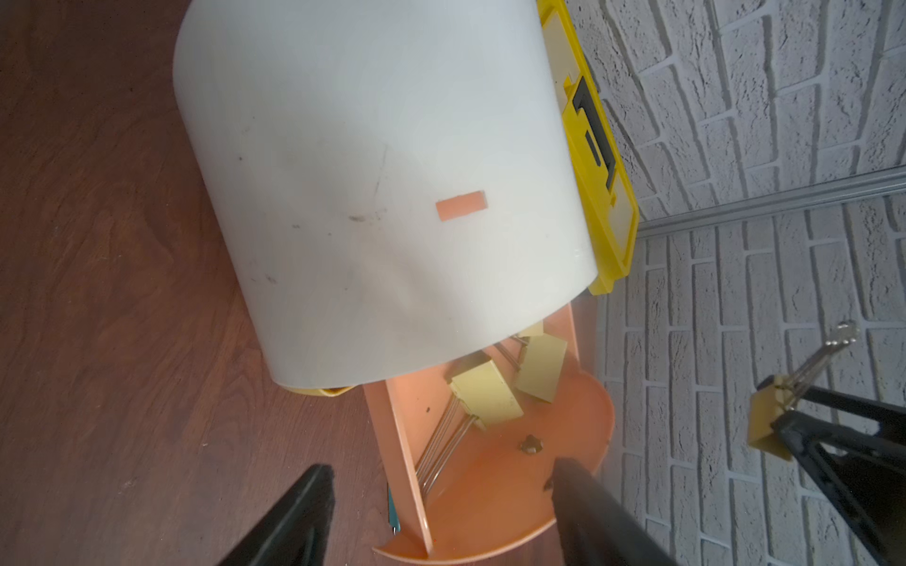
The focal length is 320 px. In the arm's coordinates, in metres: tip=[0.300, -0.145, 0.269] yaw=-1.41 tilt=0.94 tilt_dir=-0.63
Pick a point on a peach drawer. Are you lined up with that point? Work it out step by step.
Peach drawer: at (490, 480)
Going straight down, the gripper lands at: (242, 381)
Gap right in the picture ≈ 0.095 m
Gap up in the picture ≈ -0.047 m
Picture right, in the arm's axes = (cos(yaw), sin(yaw)) = (cos(-1.41), sin(-1.41)) = (0.160, -0.987)
Picture up, in the arm's axes = (-sin(yaw), cos(yaw)) = (0.987, 0.160)
Move = gap right · picture right + gap up · picture up = 0.095 · (0.160, -0.987) + (-0.047) · (0.987, 0.160) = (-0.031, -0.101) m
Goal = tip + move = (0.300, -0.145) + (-0.031, -0.101) = (0.269, -0.246) m
Length of the move = √((-0.031)² + (-0.101)²) = 0.106 m
Lined up (within 0.02 m)? 0.106 ≥ 0.02, so no
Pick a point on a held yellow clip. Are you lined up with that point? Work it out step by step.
Held yellow clip: at (764, 421)
Going straight down, the gripper lands at: (242, 381)
Gap right in the picture ≈ 0.239 m
Gap up in the picture ≈ -0.019 m
Picture right, in the arm's axes = (cos(yaw), sin(yaw)) = (cos(-1.41), sin(-1.41)) = (0.160, -0.987)
Picture up, in the arm's axes = (-sin(yaw), cos(yaw)) = (0.987, 0.160)
Move = gap right · picture right + gap up · picture up = 0.239 · (0.160, -0.987) + (-0.019) · (0.987, 0.160) = (0.019, -0.239) m
Goal = tip + move = (0.300, -0.145) + (0.019, -0.239) = (0.319, -0.384) m
Length of the move = √(0.019² + (-0.239)²) = 0.240 m
Lined up (within 0.02 m)? 0.240 ≥ 0.02, so no
